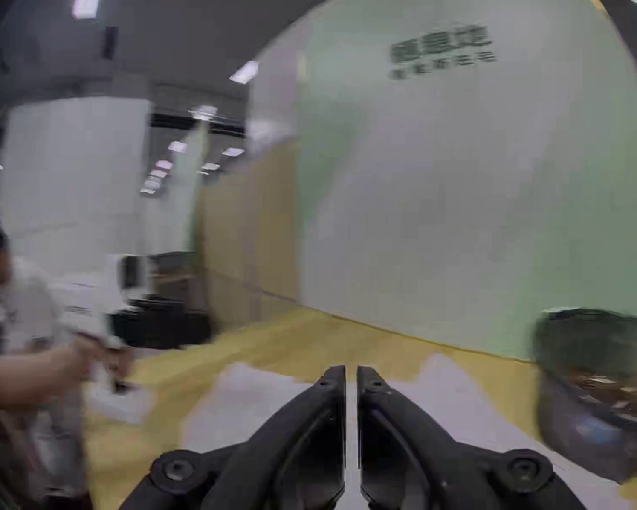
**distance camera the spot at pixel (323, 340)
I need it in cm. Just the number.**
65.5

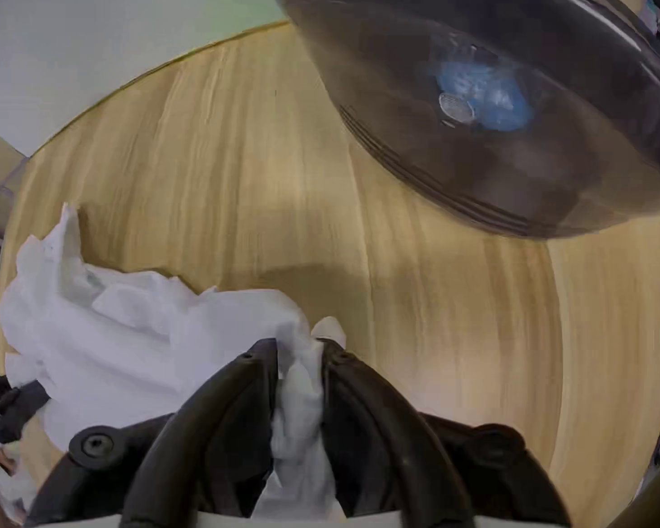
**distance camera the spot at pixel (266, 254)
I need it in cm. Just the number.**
16.2

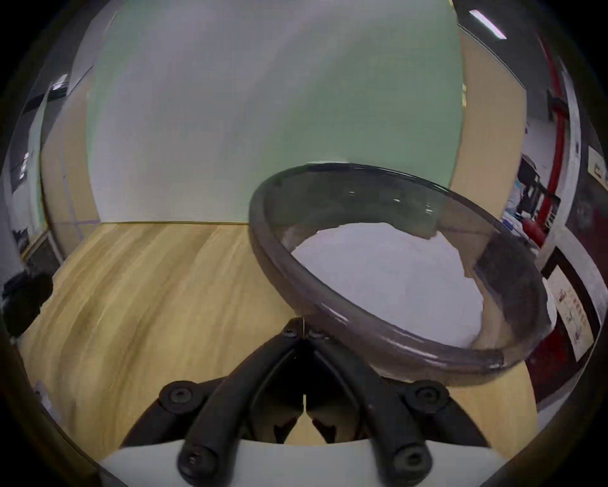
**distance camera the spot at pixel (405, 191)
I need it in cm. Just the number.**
31.3

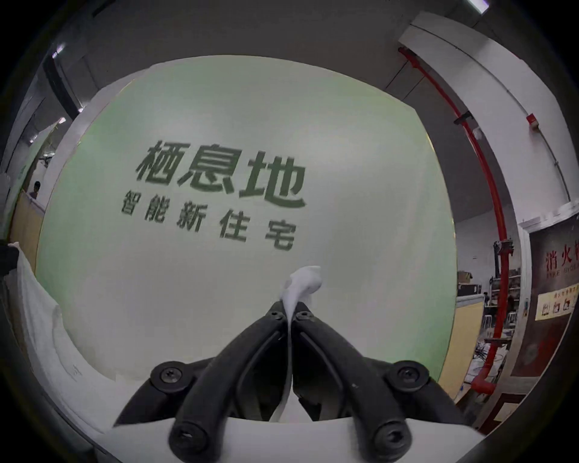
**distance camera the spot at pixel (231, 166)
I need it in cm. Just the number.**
24.7

